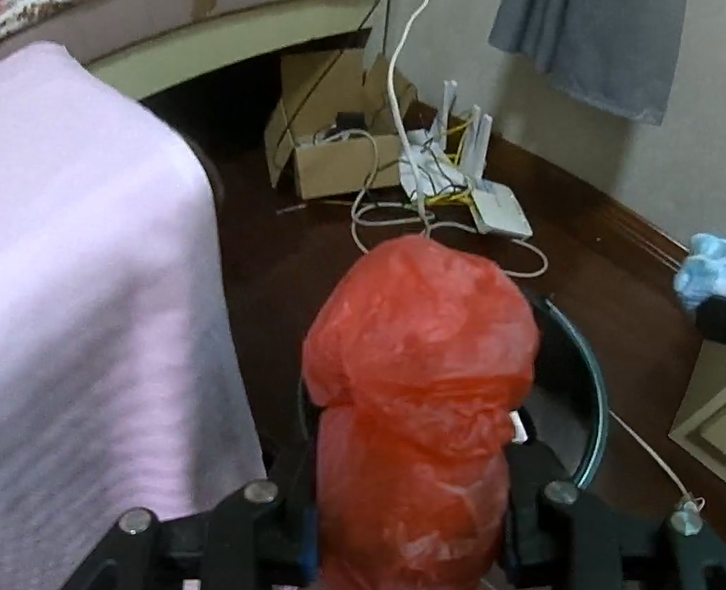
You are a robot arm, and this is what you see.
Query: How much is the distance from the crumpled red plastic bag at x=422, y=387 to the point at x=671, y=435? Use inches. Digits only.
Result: 24.8
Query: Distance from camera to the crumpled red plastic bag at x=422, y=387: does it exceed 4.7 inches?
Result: no
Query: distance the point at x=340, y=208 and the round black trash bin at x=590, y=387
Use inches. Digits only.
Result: 24.0
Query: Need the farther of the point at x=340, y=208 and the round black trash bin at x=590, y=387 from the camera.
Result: point at x=340, y=208
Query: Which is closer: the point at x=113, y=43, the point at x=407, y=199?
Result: point at x=113, y=43
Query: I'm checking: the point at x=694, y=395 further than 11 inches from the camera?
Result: yes
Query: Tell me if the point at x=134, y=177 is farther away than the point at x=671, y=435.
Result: no
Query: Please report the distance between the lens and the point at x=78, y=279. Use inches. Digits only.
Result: 4.2
